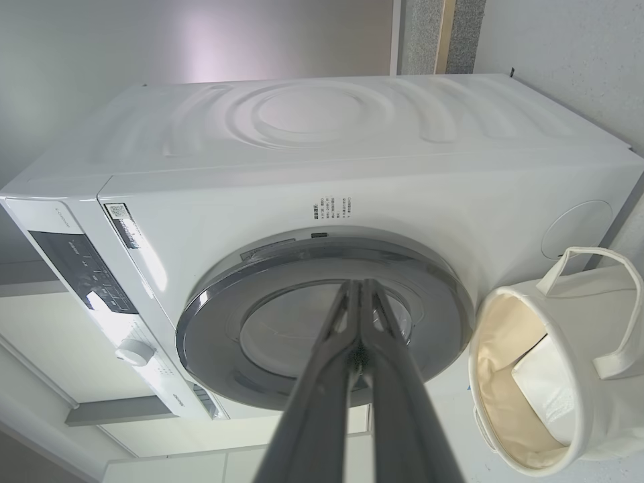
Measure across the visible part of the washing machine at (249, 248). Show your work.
True span ≈ 81.5 cm
Opposite edges: (42, 257), (602, 235)
Apparent span = √((602 - 42)² + (257 - 235)²) = 560 px
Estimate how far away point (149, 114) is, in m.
0.540
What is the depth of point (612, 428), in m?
0.352
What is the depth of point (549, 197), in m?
0.451
